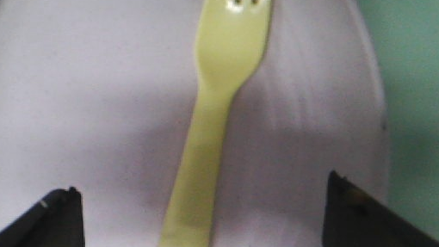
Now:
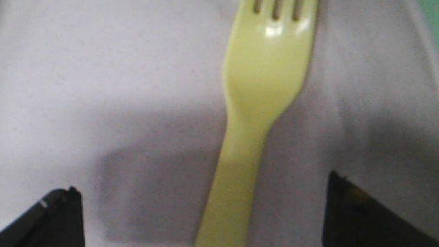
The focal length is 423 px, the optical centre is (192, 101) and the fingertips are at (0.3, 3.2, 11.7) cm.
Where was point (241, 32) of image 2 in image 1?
[209, 13]
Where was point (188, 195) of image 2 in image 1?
[165, 157]
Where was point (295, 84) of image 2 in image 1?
[255, 58]
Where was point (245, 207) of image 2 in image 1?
[214, 164]
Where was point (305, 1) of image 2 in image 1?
out of view
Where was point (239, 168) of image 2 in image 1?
[208, 130]
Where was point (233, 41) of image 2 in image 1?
[203, 22]
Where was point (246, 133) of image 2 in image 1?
[214, 101]
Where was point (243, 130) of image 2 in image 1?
[211, 98]
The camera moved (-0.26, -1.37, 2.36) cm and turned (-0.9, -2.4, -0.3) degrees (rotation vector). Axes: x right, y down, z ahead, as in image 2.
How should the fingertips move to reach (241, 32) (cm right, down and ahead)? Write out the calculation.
Match in image 1: (209, 13)
Lens distortion: small
With the camera's turn undone = (209, 13) rotated by (0.9, 2.4, 0.3) degrees = (227, 6)
Shift in y = 6 − 32 = -26 px
Pixels from centre = 6 − 101 = -95 px
Depth = (focal length × move down − pixels from centre × move ahead) / shift = (423 × (-1.37) − (-95) × 2.36) / (-26) = (-579.51 − (-224.2)) / (-26) = -355.31 / (-26) = 13.7 cm
Right of the camera = (x − centre x) × depth / focal length = (241 − 192) × 13.7 / 423 = 1.6 cm
Down from the camera = (y − centre y) × depth / focal length = (32 − 101) × 13.7 / 423 = -2.2 cm
Offset = (right, down, depth) − fingertips = (1.6, -2.2, 13.7) − (0.3, 3.2, 11.7) = (1.3, -5.4, 2.0) cm
Is that point where the fingertips would close? no
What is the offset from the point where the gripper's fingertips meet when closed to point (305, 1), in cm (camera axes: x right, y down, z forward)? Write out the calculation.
Match in image 1: out of view, so can't triangulate
Depth ≈ 12.9 cm
Right of the camera = (x − centre x) × depth / focal length = (305 − 192) × 12.9 / 423 = 3.4 cm
Down from the camera = (y − centre y) × depth / focal length = (1 − 101) × 12.9 / 423 = -3.0 cm
Offset = (right, down, depth) − fingertips = (3.4, -3.0, 12.9) − (0.3, 3.2, 11.7) = (3.1, -6.2, 1.2) cm
Is that point where the fingertips would close? no
